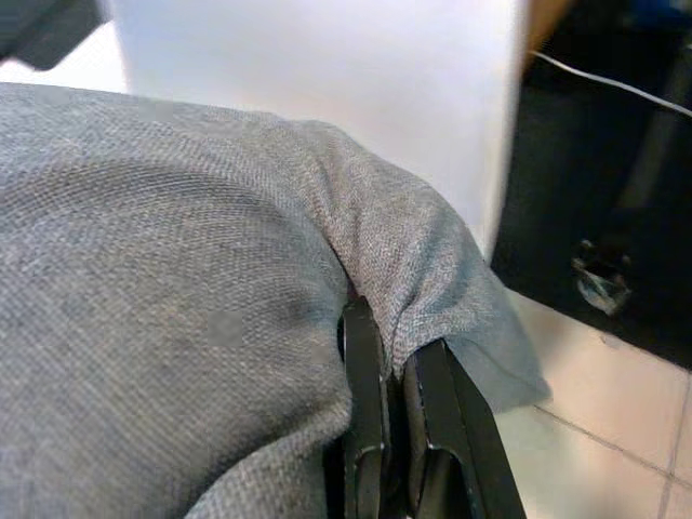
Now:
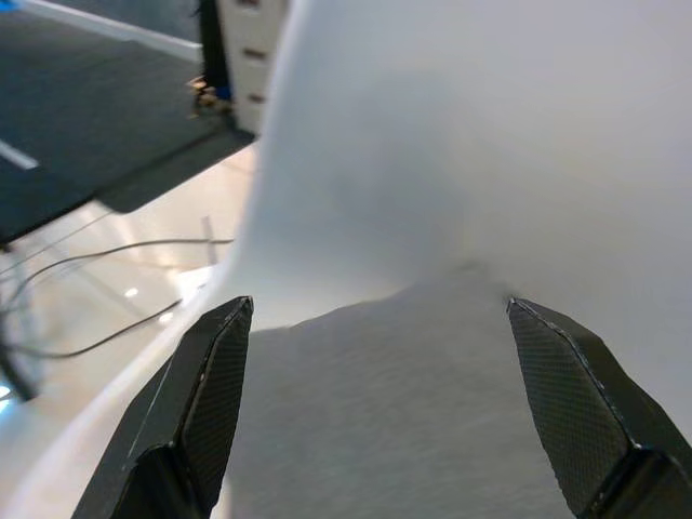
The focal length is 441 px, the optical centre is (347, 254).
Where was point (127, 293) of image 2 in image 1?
hidden
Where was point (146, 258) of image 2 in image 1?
hidden
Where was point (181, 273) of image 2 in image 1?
hidden
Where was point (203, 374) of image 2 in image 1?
on the gripper
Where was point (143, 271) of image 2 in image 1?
hidden
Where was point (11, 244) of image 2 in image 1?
out of view
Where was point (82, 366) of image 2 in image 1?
hidden
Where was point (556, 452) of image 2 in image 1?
on the gripper
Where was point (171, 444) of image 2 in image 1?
on the gripper
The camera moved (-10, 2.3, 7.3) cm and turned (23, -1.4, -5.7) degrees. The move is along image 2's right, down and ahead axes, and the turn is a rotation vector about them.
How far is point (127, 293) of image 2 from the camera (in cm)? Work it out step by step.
Same point in image 1: hidden, so can't triangulate
Depth by eye ≈ 99.7 cm
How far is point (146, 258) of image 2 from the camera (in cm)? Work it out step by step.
Same point in image 1: hidden, so can't triangulate
Depth by eye ≈ 107.6 cm
